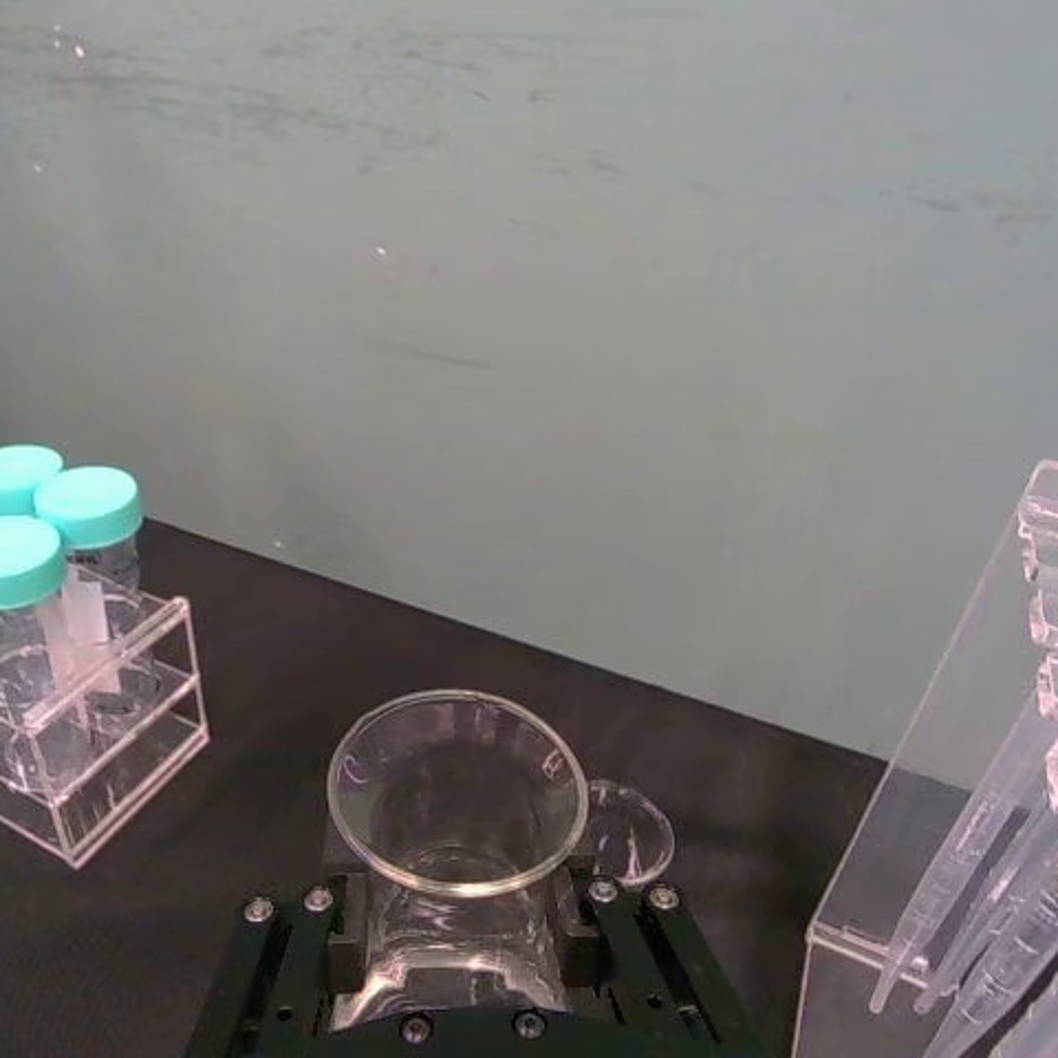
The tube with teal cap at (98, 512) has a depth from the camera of 286 mm.
